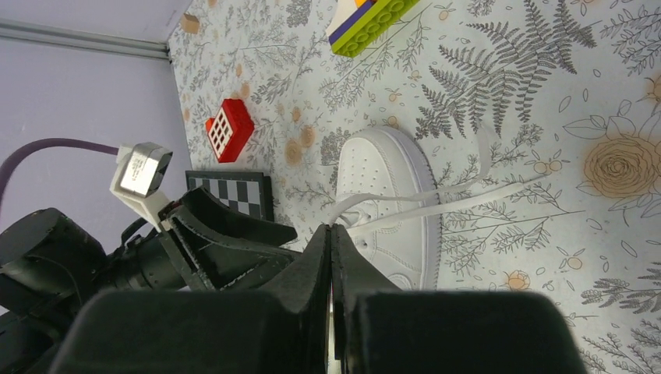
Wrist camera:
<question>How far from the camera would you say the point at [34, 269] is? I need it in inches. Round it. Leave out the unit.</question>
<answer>10</answer>
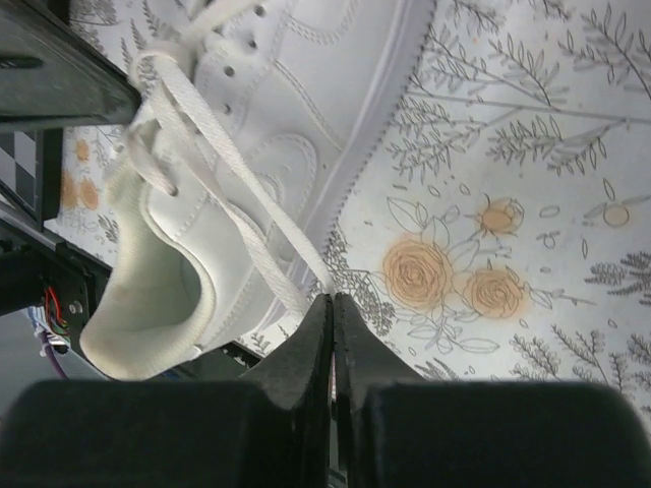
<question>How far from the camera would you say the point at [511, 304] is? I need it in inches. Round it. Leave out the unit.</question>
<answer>8</answer>
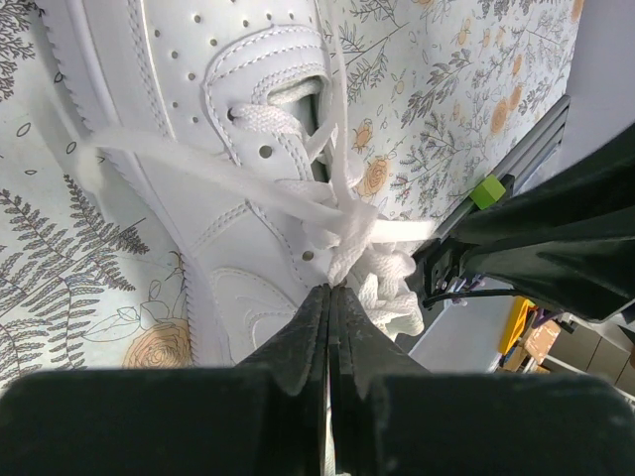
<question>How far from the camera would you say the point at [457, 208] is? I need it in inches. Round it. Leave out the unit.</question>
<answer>18</answer>
